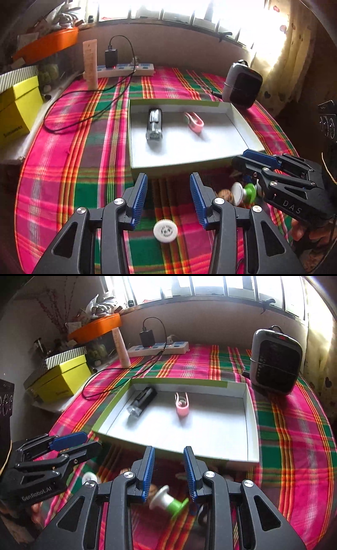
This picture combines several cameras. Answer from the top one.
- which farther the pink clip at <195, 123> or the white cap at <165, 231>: pink clip
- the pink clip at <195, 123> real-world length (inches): 1.9
